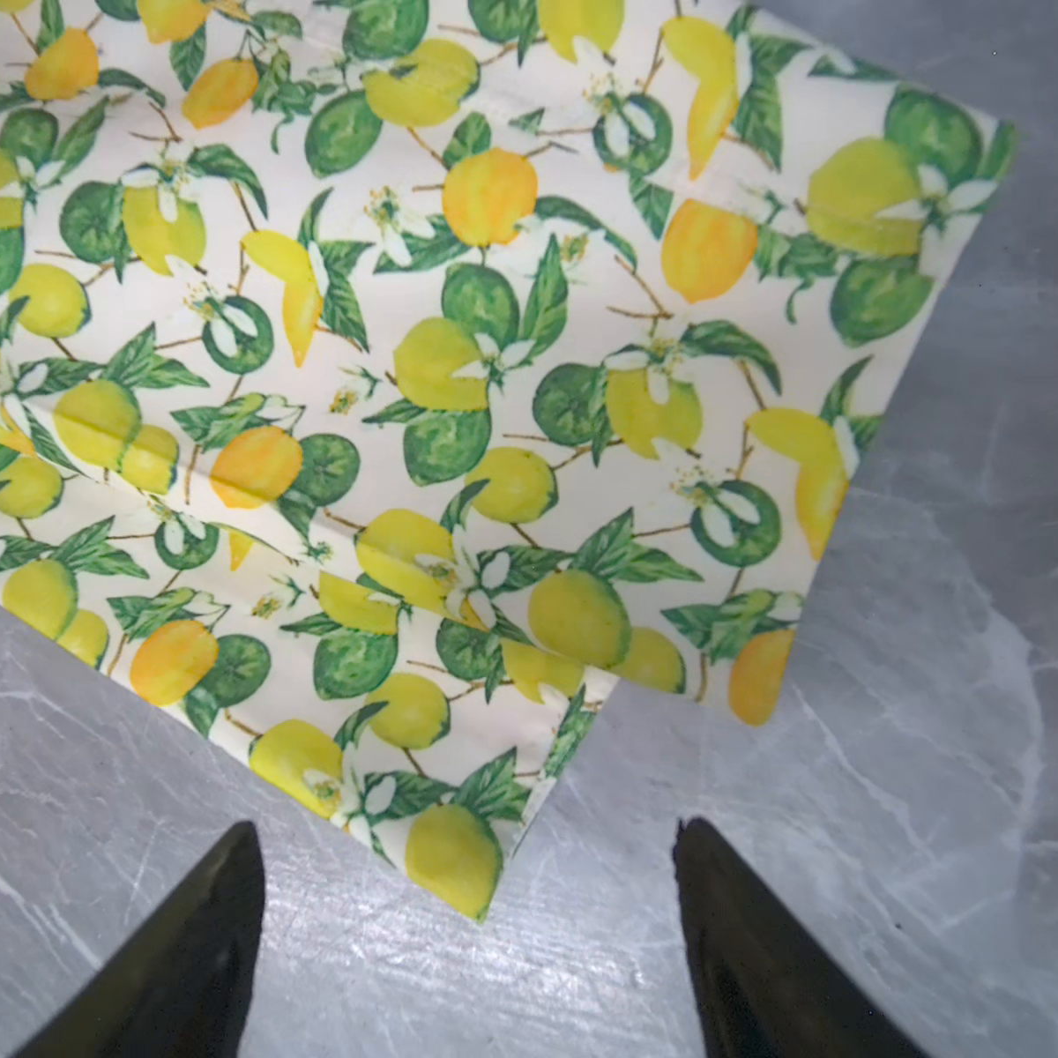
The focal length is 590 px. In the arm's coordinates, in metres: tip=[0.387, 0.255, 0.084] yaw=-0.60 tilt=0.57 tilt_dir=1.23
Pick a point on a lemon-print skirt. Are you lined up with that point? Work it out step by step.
Lemon-print skirt: pixel (362, 346)
Where the gripper would land: (501, 742)
Gap right in the image ≈ -0.037 m
Gap up in the image ≈ 0.100 m
Image right, in the arm's axes = (cos(yaw), sin(yaw)) = (cos(-0.60), sin(-0.60)) = (0.825, -0.565)
Image up, in the arm's axes = (-sin(yaw), cos(yaw)) = (0.565, 0.825)
Move = gap right * image right + gap up * image up = -0.037 * (0.825, -0.565) + 0.100 * (0.565, 0.825) = (0.026, 0.103) m
Target = tip + move = (0.387, 0.255) + (0.026, 0.103) = (0.413, 0.358) m
Length of the move = sqrt(0.026^2 + 0.103^2) = 0.106 m
Lined up (within 0.02 m)? 0.106 >= 0.02, so no
